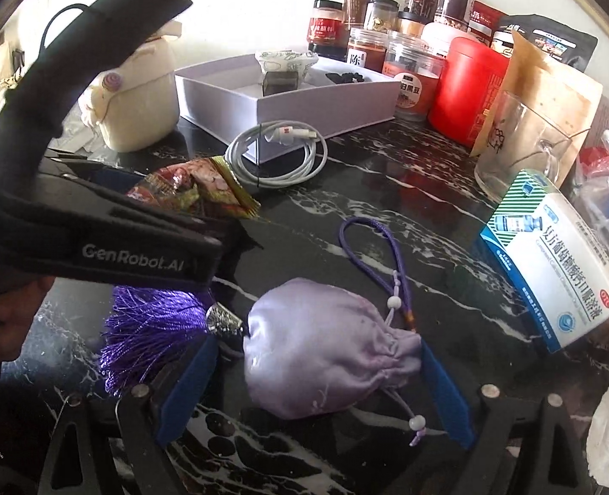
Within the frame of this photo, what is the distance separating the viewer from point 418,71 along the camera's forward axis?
269 mm

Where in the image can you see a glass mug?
(525,146)

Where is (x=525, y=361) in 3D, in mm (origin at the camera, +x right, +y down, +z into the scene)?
(147, 74, 114)

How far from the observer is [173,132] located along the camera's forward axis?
0.865ft

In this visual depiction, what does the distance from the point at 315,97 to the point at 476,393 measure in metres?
0.240

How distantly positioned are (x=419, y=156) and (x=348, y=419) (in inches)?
10.33

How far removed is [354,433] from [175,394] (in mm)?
80

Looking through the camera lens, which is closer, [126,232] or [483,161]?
[126,232]

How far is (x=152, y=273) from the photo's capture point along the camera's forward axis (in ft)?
0.246

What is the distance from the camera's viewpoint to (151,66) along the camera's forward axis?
17.2cm

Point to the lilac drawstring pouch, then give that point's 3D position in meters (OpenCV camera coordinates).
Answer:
(325, 350), at (0.007, 0.037, 0.088)

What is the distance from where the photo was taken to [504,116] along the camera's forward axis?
0.565 ft

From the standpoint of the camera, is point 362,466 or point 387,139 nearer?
point 362,466

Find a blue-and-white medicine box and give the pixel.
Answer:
[559,265]

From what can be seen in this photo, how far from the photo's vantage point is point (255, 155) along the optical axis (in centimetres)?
21.2

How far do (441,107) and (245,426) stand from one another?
1.334 ft

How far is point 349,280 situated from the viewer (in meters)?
0.149

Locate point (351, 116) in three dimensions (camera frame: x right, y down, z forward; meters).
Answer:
(0.051, -0.145, 0.260)

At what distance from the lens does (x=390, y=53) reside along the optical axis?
0.276 metres
